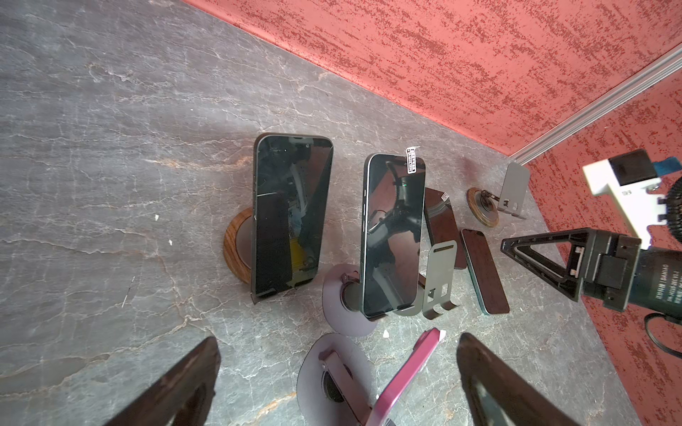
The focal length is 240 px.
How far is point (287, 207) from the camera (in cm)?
21.3
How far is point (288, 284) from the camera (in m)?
0.248
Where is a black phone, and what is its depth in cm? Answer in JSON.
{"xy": [291, 214], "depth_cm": 21.8}
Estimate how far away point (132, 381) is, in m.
0.189
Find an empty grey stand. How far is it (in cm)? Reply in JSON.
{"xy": [439, 280], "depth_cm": 28.6}
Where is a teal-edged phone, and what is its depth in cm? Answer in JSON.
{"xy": [483, 271], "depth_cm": 44.1}
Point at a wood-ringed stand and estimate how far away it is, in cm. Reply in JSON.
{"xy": [236, 250], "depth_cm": 26.1}
